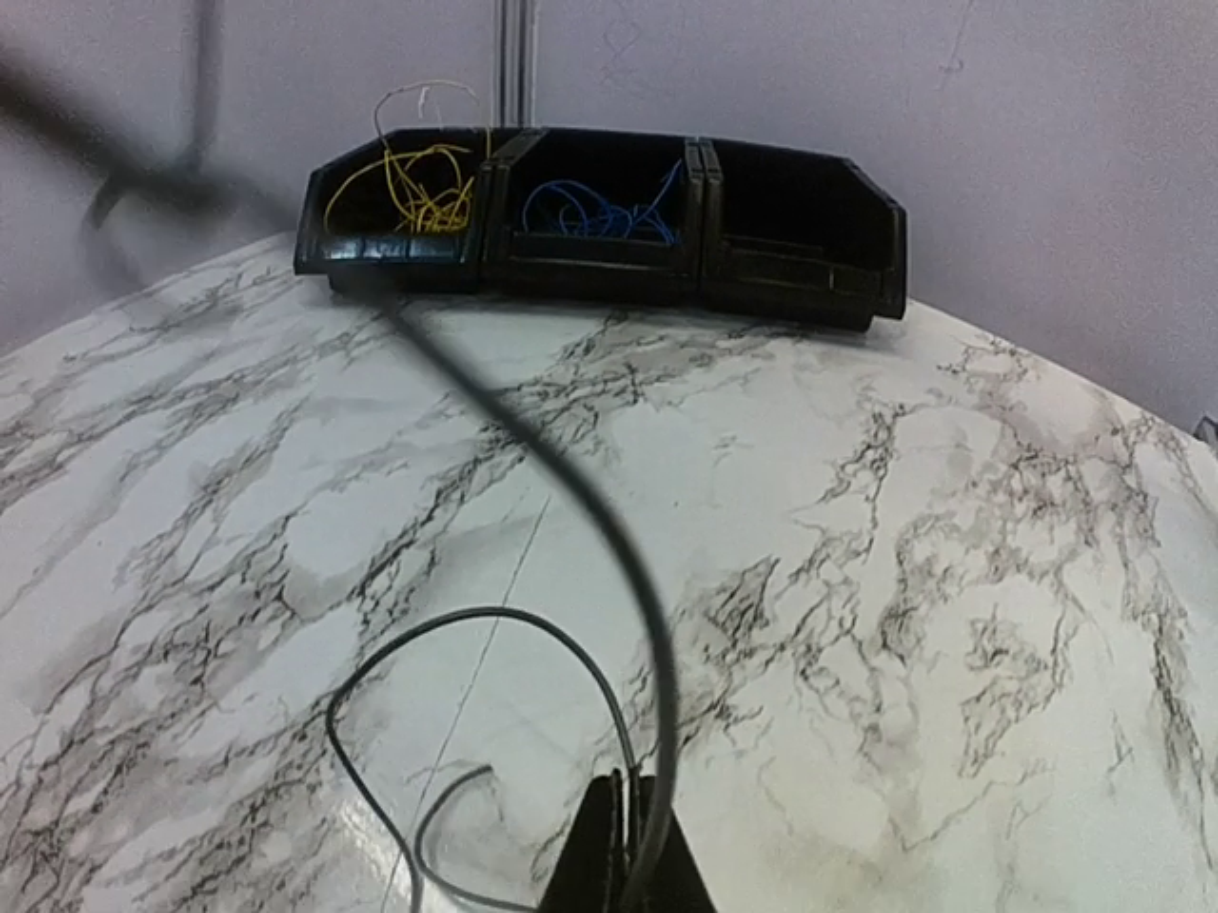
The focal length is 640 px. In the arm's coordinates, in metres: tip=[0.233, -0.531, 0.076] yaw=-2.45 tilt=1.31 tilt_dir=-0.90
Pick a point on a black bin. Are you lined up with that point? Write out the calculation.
Black bin: pixel (362, 246)
Where the gripper would land if lowered vertically: (604, 892)
Offset right in the image ≈ -0.151 m
Offset up in the image ≈ 0.310 m
Image right, in the arm's axes = (cos(yaw), sin(yaw)) = (cos(-2.45), sin(-2.45)) = (-0.770, -0.638)
Image up, in the arm's axes = (-sin(yaw), cos(yaw)) = (0.638, -0.770)
Move = offset right * image right + offset up * image up = -0.151 * (-0.770, -0.638) + 0.310 * (0.638, -0.770) = (0.314, -0.142) m
New position = tip + move = (0.233, -0.531) + (0.314, -0.142) = (0.547, -0.673) m
Distance to move = sqrt(0.314^2 + (-0.142)^2) = 0.345 m
Lined up (within 0.02 m)? 0.345 >= 0.02, so no
